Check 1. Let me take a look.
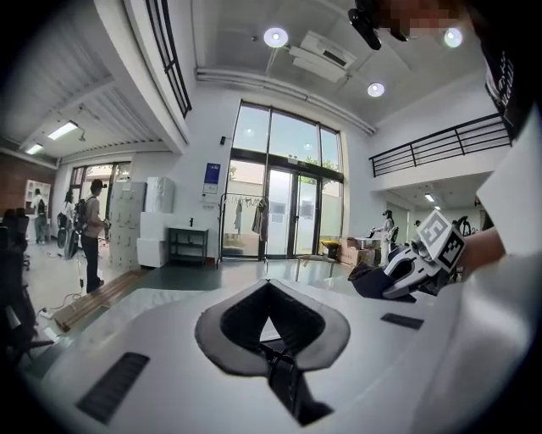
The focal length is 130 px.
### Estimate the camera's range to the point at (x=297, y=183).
Roughly 10.7 feet.

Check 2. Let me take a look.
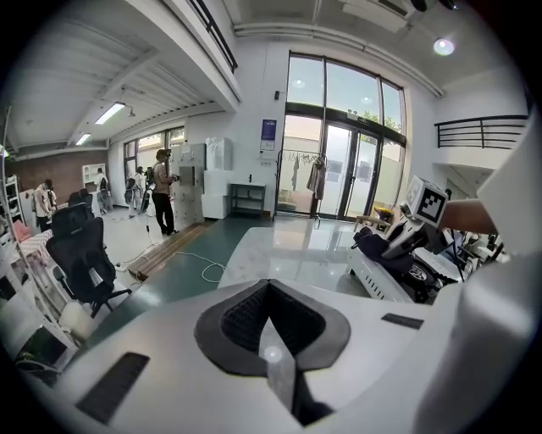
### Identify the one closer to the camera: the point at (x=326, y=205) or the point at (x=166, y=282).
The point at (x=166, y=282).

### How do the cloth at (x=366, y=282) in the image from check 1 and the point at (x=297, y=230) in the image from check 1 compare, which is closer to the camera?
The cloth at (x=366, y=282) in the image from check 1.

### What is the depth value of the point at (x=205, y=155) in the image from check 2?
Roughly 7.5 feet.

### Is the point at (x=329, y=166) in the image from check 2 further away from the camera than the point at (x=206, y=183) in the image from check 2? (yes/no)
Yes.

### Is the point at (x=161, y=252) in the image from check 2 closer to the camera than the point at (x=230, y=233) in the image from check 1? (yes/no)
Yes.

